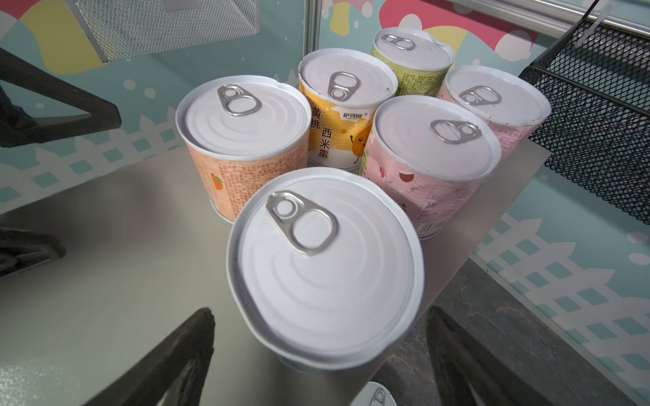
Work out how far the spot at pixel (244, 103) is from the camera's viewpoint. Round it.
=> The picture puts the spot at pixel (244, 103) at a depth of 6 inches.
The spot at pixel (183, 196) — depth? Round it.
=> The depth of the spot at pixel (183, 196) is 7 inches.
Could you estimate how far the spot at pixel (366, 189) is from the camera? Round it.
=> The depth at the spot at pixel (366, 189) is 4 inches.
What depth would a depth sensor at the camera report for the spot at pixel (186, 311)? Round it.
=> The distance between the lens and the spot at pixel (186, 311) is 5 inches.
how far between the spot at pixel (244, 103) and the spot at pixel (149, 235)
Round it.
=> The distance from the spot at pixel (244, 103) to the spot at pixel (149, 235) is 4 inches.
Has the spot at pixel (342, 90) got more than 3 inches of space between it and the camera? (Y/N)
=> Y
